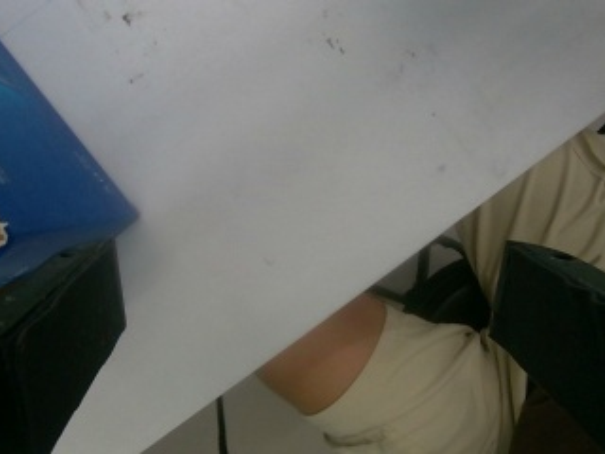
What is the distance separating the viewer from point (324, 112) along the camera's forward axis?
0.300 m

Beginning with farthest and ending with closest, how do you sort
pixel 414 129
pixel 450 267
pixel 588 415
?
pixel 450 267
pixel 414 129
pixel 588 415

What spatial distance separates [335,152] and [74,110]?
188 millimetres

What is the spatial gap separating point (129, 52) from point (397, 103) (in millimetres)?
196

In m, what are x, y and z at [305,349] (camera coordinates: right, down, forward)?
(0.002, 0.107, 0.362)

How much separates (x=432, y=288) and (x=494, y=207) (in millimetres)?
146

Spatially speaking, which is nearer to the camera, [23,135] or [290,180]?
[23,135]

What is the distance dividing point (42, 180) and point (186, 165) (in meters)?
0.121

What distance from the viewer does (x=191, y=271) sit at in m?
0.295

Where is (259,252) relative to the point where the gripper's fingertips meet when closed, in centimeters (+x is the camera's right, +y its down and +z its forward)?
(-3.1, 1.2, 18.8)

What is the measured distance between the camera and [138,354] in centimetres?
29.4

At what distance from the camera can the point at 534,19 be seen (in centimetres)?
31.8

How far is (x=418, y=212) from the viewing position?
1.039 ft

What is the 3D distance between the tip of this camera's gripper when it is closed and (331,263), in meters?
0.199

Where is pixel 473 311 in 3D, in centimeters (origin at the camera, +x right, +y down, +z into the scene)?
(22.1, 11.0, 55.6)

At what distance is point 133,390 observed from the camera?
0.970 feet

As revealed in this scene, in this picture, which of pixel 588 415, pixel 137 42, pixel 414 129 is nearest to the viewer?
pixel 588 415

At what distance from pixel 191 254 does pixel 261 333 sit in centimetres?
7.9

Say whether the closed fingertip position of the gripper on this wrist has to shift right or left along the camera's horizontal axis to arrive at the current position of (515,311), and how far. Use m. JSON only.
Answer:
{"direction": "right", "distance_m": 0.046}

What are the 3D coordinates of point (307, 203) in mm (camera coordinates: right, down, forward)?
(3, -17, 304)

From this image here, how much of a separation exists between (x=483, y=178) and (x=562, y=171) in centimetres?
16.6

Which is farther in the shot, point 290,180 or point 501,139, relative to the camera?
point 501,139

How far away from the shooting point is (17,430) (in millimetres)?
58

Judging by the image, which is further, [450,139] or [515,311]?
[450,139]

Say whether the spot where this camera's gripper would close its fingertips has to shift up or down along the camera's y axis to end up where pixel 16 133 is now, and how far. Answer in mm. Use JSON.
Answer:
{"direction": "up", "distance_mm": 51}

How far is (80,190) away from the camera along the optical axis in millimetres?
212

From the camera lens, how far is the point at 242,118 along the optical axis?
0.292m
